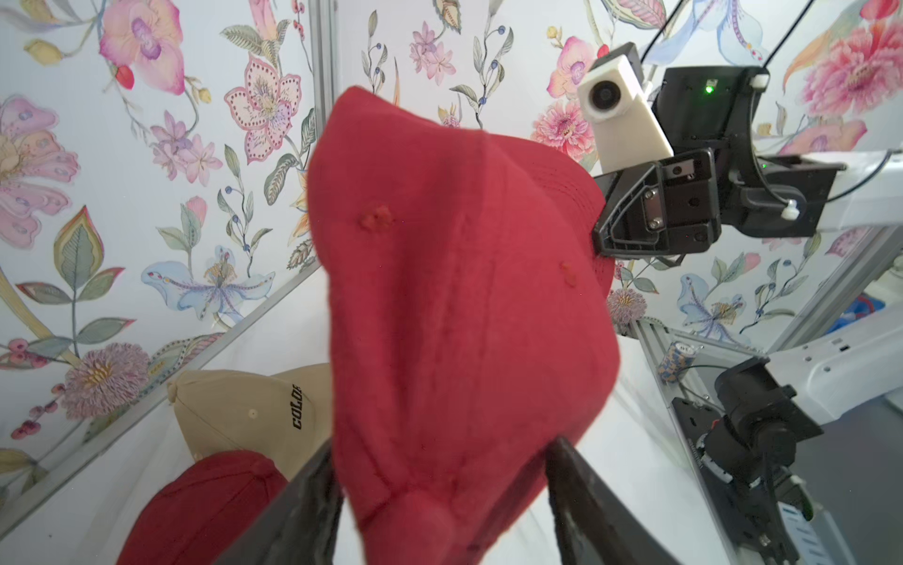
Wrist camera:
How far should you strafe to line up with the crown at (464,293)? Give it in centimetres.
Right: 0.4 centimetres.
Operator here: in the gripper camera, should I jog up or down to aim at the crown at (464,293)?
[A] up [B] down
A
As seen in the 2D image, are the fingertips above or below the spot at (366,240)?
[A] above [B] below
B
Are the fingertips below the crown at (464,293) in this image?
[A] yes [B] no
A
